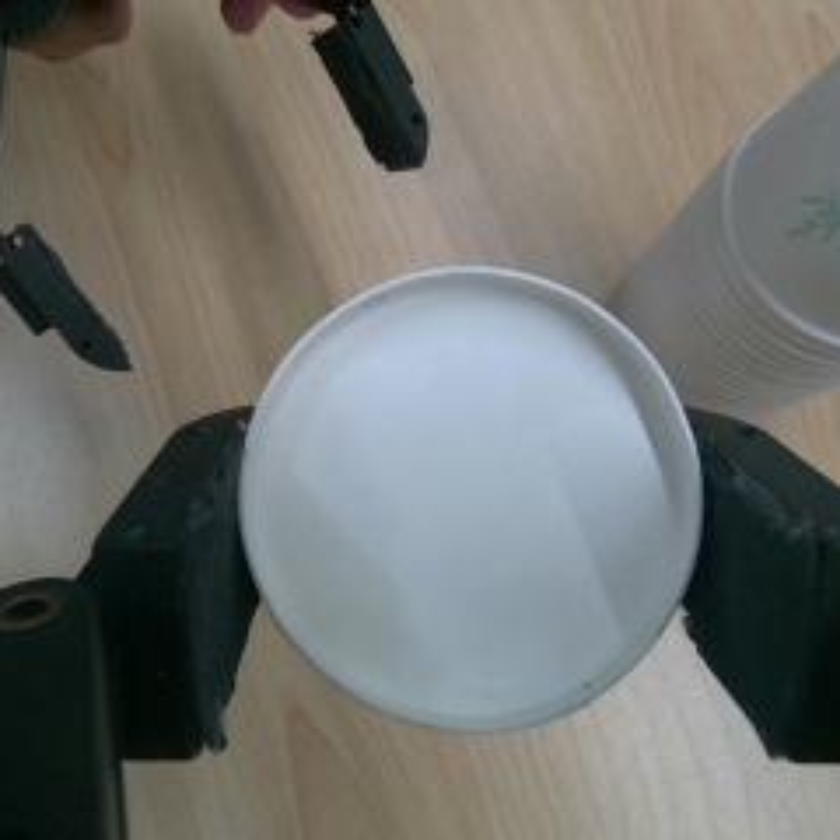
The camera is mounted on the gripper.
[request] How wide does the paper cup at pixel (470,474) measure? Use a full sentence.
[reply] The real width of the paper cup at pixel (470,474) is roughly 5.2 cm.
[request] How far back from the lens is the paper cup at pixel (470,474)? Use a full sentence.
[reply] Along the camera's viewing axis, the paper cup at pixel (470,474) is 8.9 cm out.
